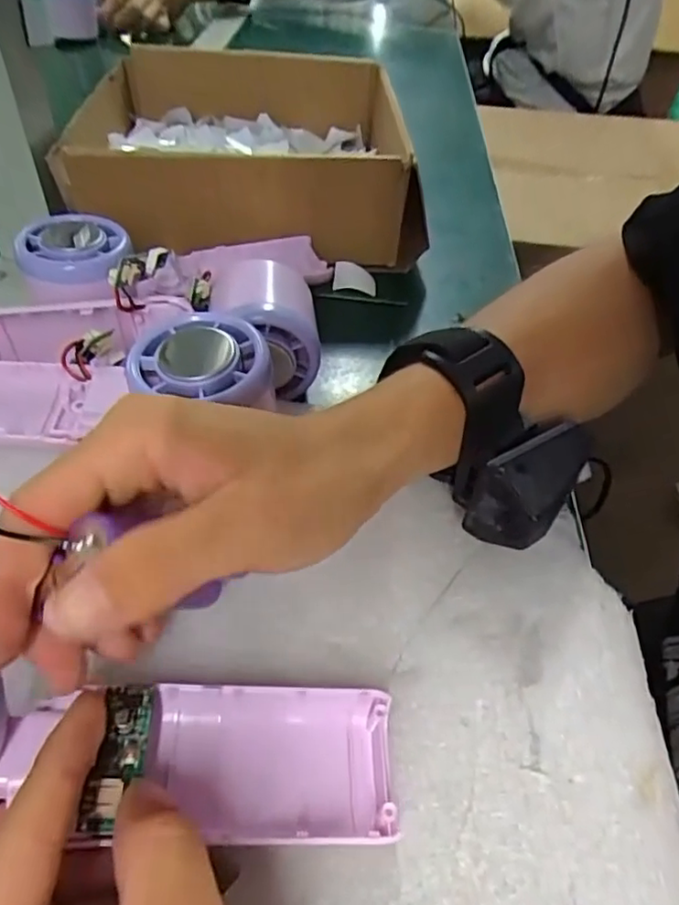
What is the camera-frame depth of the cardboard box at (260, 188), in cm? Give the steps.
Edges: (47, 156), (422, 189)
Physical span parallel to the image plane ≈ 27.9 cm
Span in pixels = √((422 − 47)² + (189 − 156)²) = 376 px
Focal length ≈ 610 px
Distance = focal length × physical span ÷ span in pixels = 610 × 27.9 ÷ 376 = 45.3 cm
